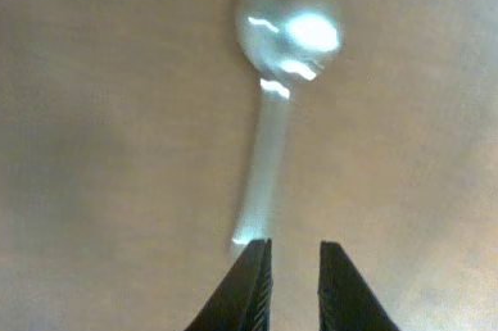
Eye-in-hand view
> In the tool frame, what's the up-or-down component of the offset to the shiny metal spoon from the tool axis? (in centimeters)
up by 2.0 cm
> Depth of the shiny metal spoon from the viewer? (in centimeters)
21.3 cm
